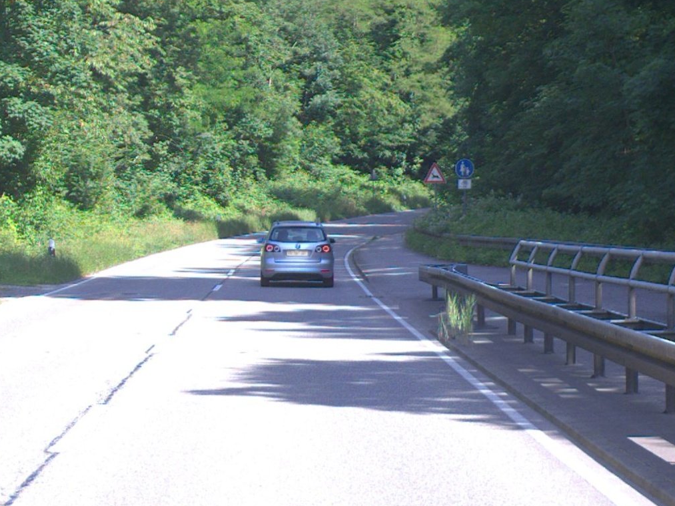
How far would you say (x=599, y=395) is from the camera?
769 inches

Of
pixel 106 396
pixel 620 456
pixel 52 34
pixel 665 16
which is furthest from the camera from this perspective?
pixel 52 34

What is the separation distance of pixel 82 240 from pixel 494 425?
158 ft

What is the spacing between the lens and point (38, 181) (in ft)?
211

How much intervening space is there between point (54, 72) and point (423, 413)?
44.9 metres

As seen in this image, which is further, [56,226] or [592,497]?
[56,226]

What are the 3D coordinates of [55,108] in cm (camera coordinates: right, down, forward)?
(-766, -390, 6197)

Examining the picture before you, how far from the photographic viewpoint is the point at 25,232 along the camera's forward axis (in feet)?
199

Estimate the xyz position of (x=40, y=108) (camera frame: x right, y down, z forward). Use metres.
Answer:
(-8.04, -3.90, 61.84)

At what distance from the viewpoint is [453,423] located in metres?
17.9

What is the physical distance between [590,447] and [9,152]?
4774cm

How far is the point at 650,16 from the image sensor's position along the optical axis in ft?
188

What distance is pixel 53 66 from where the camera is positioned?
62469 millimetres

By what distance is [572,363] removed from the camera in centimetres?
2347

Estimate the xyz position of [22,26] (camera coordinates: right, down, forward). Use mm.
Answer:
(-8605, -6161, 62318)

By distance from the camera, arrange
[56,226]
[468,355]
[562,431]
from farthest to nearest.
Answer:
[56,226] > [468,355] > [562,431]

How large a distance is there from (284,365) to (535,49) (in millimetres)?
53104

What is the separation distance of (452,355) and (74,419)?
8931mm

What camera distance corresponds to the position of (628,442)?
1565 cm

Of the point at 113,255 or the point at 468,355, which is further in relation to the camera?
the point at 113,255

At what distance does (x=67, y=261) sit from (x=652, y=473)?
44073 millimetres

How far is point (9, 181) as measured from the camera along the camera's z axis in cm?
6318
